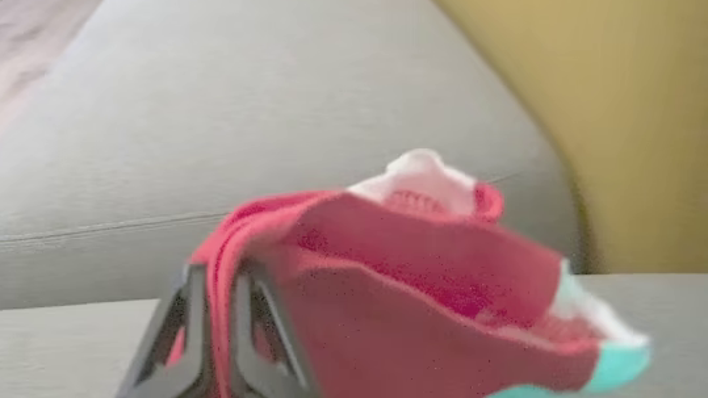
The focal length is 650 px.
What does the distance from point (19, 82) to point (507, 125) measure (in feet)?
5.532

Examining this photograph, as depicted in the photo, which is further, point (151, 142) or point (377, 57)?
point (377, 57)

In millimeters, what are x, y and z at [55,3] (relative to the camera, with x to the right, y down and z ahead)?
(-1268, -850, 2622)

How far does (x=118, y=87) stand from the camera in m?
0.673

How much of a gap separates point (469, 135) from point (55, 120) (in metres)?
0.402

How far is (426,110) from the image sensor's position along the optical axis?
60.4 cm

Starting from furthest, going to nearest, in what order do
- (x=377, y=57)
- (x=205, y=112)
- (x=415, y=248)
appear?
1. (x=377, y=57)
2. (x=205, y=112)
3. (x=415, y=248)

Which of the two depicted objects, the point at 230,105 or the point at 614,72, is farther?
the point at 230,105

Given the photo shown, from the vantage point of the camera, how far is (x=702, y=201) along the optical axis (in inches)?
18.94

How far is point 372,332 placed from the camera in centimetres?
12.0

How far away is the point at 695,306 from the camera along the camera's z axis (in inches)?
14.22

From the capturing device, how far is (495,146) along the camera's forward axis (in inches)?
22.38

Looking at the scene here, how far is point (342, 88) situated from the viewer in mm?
637

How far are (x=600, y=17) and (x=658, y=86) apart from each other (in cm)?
9.6

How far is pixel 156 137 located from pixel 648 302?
0.403 m

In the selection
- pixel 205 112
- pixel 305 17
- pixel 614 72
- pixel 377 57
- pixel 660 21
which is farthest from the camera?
pixel 305 17

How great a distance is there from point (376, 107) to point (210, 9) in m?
0.404

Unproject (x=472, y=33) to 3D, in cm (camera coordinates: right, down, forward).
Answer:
(16.0, -23.3, 98.4)

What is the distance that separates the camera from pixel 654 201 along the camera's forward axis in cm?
50.6

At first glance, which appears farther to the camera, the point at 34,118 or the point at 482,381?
the point at 34,118

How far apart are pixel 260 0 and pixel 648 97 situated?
56.8 cm

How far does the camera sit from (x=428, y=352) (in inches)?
4.85

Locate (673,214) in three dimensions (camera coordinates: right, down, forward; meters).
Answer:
(0.215, 0.012, 0.497)
